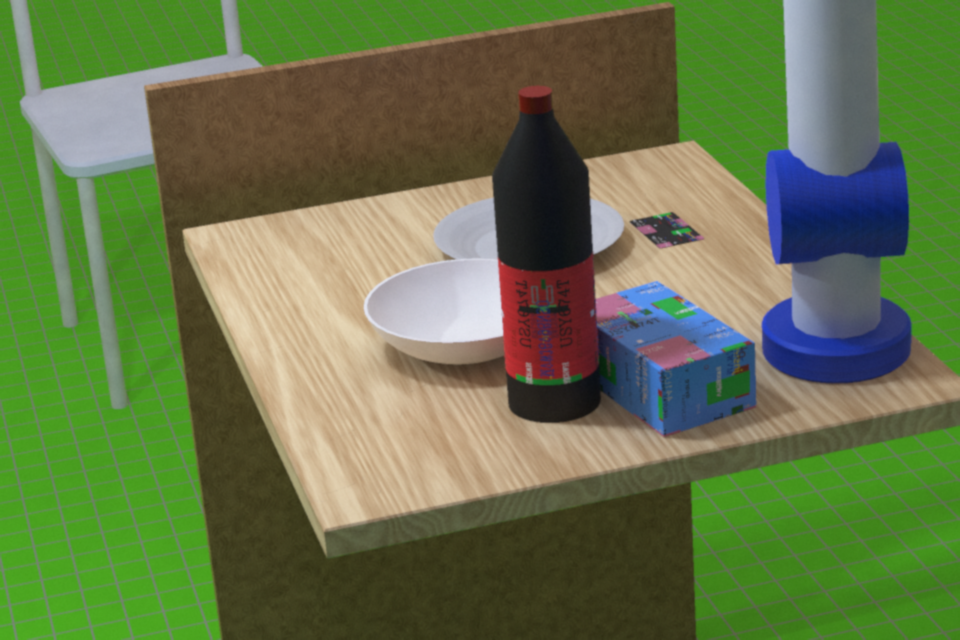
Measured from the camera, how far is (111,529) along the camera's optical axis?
3606 millimetres

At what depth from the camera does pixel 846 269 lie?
213.9cm

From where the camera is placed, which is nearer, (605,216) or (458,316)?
(458,316)

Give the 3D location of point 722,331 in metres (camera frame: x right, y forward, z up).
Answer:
(0.225, 2.124, -0.011)

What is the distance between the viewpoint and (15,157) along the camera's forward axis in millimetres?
5155

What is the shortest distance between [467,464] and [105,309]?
194.4cm

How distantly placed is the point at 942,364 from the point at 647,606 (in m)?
1.019

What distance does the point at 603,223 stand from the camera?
8.237ft

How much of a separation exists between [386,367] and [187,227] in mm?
538

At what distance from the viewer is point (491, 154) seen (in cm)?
278.2

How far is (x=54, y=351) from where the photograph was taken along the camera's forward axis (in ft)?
13.828

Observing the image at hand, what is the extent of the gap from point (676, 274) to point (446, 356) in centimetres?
32.7

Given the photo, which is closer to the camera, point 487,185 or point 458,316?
point 458,316

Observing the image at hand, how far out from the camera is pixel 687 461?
6.756ft

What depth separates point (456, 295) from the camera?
2.355 meters

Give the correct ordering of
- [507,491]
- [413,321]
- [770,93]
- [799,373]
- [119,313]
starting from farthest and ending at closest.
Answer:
[770,93]
[119,313]
[413,321]
[799,373]
[507,491]

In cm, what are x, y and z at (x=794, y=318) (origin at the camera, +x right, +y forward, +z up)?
(30.2, 219.9, 0.1)
